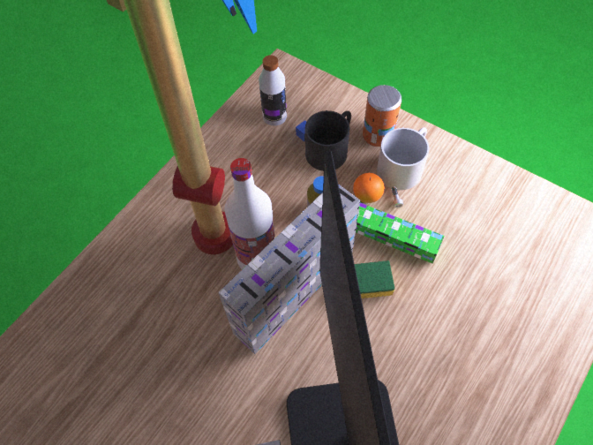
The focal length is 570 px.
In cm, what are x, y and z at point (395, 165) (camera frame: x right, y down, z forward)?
(18.7, -10.7, 108.3)

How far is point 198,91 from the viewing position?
2498mm

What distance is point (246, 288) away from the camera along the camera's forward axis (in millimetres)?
843

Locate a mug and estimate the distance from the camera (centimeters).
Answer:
(326,133), 120.3 centimeters

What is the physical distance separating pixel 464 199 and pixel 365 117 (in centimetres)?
25.5

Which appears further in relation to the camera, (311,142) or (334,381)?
(311,142)

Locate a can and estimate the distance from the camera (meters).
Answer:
[380, 113], 1.106 meters

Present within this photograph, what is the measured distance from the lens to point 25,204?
2231 millimetres

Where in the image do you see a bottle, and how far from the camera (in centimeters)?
(273, 92), 114.3 centimeters

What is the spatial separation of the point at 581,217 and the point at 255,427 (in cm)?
72.8

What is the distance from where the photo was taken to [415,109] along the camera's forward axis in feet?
7.95

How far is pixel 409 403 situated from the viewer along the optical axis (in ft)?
3.11

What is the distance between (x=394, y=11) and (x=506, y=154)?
0.92 metres

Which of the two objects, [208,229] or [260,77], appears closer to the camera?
[208,229]

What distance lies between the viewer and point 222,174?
94.5 centimetres

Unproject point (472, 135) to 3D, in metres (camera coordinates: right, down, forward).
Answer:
(0.718, -0.355, 2.351)

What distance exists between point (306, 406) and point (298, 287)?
19.5 cm

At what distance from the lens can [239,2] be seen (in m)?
0.88

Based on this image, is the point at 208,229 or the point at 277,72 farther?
the point at 277,72

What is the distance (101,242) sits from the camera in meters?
1.10
